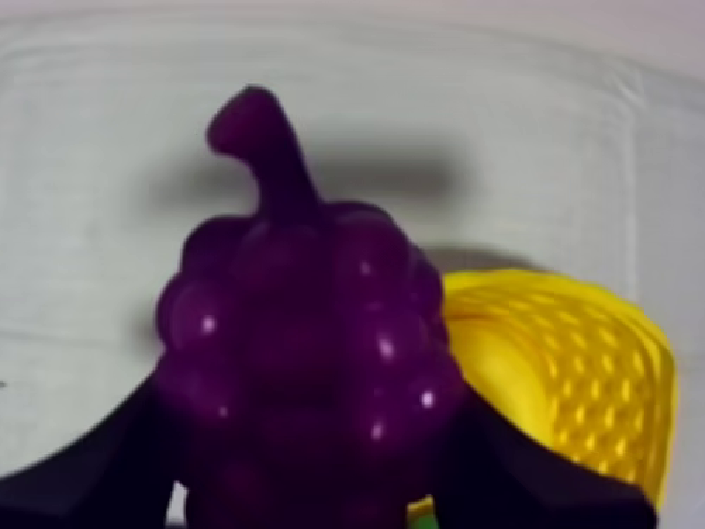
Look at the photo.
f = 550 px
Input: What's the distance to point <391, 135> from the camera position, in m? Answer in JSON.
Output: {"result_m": 0.314}
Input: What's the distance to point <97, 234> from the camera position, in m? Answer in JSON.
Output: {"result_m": 0.290}
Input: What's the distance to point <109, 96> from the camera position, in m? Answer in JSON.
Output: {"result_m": 0.298}
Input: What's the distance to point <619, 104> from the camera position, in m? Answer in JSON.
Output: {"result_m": 0.336}
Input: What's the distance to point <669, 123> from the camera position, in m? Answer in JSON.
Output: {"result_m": 0.340}
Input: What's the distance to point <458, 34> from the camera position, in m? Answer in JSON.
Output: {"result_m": 0.326}
